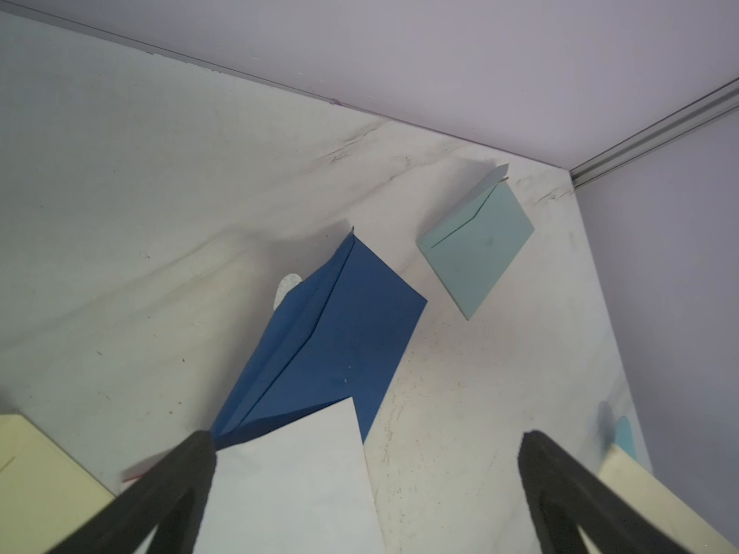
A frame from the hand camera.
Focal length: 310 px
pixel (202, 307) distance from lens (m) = 0.248
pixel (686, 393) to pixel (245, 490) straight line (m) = 0.654
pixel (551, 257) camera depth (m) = 0.501
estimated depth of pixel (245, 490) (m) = 0.232
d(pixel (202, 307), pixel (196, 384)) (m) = 0.055
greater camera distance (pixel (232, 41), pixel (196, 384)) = pixel (232, 41)
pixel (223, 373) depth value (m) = 0.245
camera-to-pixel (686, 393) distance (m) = 0.496
